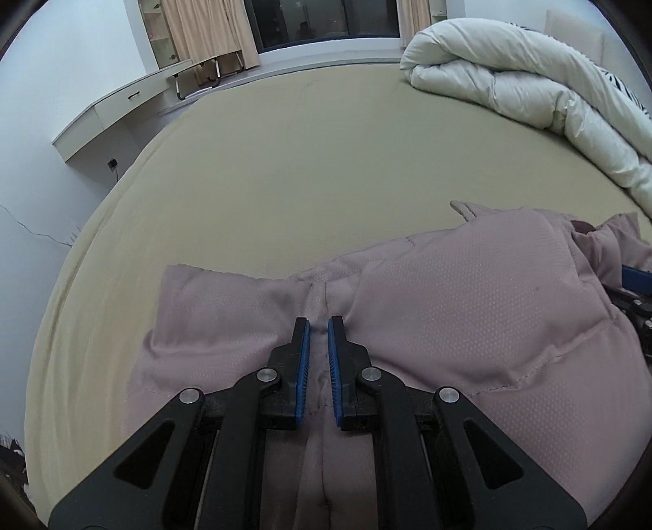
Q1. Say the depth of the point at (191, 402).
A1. About 0.062 m from the camera.

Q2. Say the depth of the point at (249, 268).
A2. About 0.242 m from the camera.

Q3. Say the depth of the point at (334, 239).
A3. About 0.249 m from the camera.

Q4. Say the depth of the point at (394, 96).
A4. About 0.548 m from the camera.

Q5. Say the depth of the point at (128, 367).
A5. About 0.182 m from the camera.

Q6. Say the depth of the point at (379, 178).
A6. About 0.309 m from the camera.

